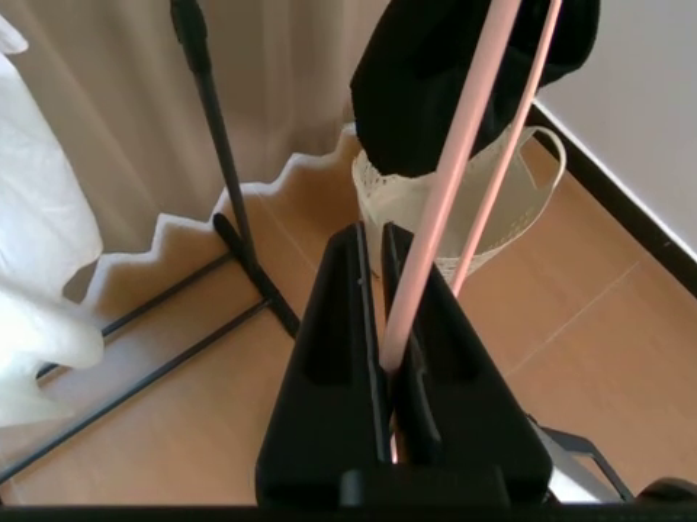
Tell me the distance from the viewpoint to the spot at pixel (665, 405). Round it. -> 1.2 m, roughly.
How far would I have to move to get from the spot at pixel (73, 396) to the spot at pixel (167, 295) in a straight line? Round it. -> It's about 0.3 m.
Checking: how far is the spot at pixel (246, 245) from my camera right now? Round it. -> Estimated at 1.0 m.
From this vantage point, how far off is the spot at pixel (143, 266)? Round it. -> Somewhere near 1.3 m.
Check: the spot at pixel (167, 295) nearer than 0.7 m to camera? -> No
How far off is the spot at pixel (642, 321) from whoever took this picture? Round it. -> The camera is 1.3 m from the spot at pixel (642, 321).
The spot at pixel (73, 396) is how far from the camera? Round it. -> The spot at pixel (73, 396) sits about 1.1 m away.
